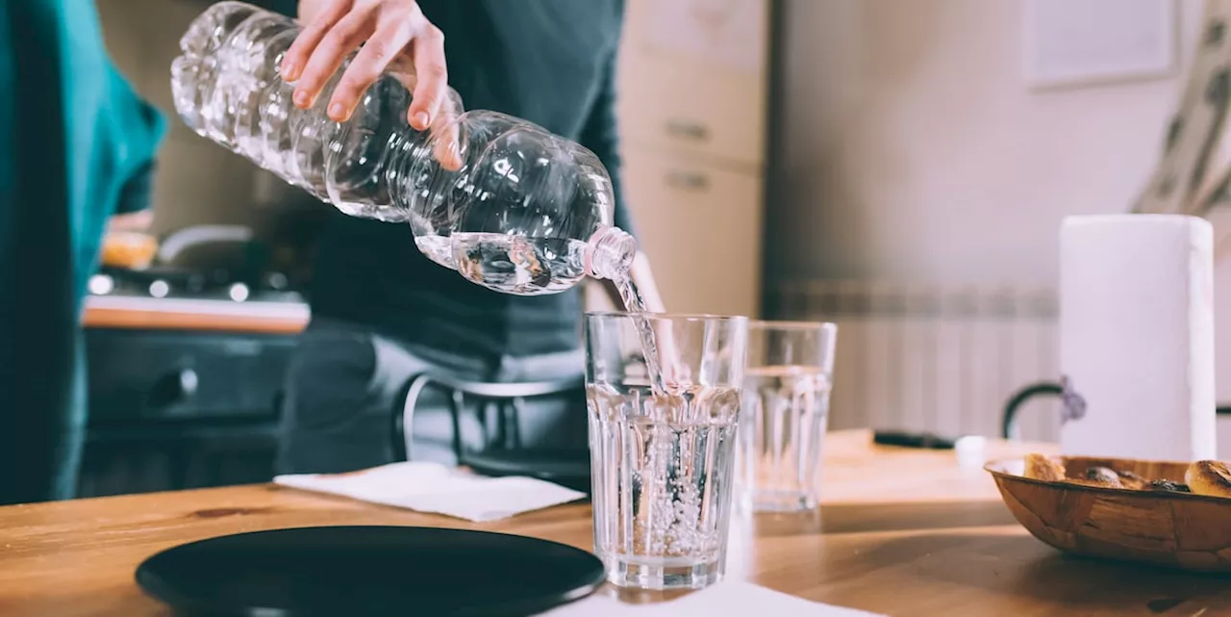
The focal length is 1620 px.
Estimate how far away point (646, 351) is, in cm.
97.0
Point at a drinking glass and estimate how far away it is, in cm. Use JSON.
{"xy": [664, 444], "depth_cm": 98.1}
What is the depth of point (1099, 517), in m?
1.027
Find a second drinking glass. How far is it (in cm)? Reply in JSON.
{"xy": [785, 413], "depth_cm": 128.9}
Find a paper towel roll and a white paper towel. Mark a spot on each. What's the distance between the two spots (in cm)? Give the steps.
Paper towel roll: pixel (1137, 335), depth ≈ 128.4 cm
White paper towel: pixel (439, 489), depth ≈ 124.4 cm
Offset in the image plane ≈ 56.0 cm
Depth offset = 128.4 - 124.4 = 4.0 cm
Distance = sqrt(offset in the image plane^2 + depth offset^2) = sqrt(56.0^2 + 4.0^2) = 56.1 cm
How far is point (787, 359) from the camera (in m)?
1.283
